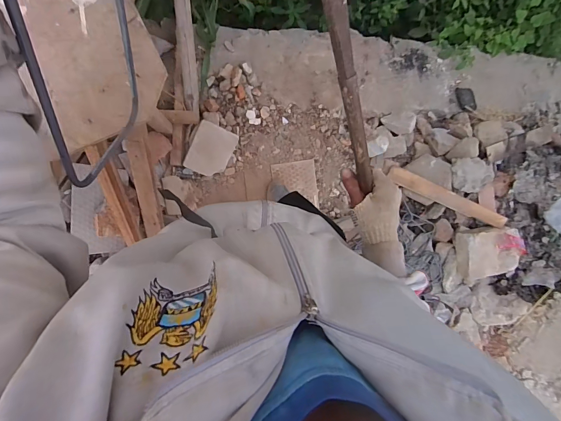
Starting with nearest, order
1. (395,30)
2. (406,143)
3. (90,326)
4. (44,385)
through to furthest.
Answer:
1. (44,385)
2. (90,326)
3. (406,143)
4. (395,30)

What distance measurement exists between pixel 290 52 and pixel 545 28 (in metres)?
1.387

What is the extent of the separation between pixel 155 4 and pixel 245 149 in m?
0.720

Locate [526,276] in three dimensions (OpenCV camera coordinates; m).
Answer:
(1.161, 0.312, 1.582)

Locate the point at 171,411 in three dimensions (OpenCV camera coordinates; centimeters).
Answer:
(-4.5, 8.2, 13.4)

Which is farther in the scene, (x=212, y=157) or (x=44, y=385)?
(x=212, y=157)

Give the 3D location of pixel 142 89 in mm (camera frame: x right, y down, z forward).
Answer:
(-177, -155, 419)

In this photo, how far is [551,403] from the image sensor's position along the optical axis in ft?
5.985

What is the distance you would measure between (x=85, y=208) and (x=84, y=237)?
104 millimetres

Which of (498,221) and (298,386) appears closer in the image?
(298,386)

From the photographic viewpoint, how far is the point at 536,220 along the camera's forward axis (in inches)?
61.59

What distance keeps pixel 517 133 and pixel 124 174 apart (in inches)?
67.49

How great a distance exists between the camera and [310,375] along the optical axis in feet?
0.535

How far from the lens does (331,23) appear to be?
0.348 meters

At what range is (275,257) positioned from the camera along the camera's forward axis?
0.263 meters

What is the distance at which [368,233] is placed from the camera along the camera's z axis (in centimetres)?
50.2

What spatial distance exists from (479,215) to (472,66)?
0.669 m

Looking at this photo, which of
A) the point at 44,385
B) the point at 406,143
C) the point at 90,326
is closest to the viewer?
the point at 44,385

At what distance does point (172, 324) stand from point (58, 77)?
0.377 meters

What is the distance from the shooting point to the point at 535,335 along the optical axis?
1.710m

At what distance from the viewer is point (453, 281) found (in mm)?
1546

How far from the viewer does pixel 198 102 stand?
1.311m

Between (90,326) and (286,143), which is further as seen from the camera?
(286,143)
